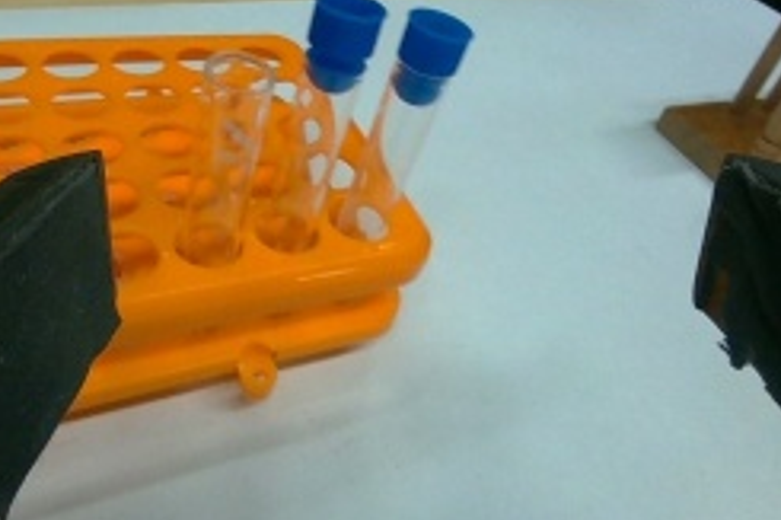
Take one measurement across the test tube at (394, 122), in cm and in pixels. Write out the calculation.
True span ≈ 1.3 cm
Edges: (376, 116), (424, 133)
Span in pixels = √((424 − 376)² + (133 − 116)²) = 51 px
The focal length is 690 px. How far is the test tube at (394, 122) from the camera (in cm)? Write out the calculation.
Distance = focal length × true span ÷ span in pixels = 690 × 1.3 ÷ 51 = 17.6 cm
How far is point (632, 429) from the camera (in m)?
0.226
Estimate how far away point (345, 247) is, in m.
0.195
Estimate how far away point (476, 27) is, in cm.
43.7
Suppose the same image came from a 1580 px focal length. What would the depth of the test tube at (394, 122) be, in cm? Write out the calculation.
Distance = focal length × true span ÷ span in pixels = 1580 × 1.3 ÷ 51 = 40.3 cm
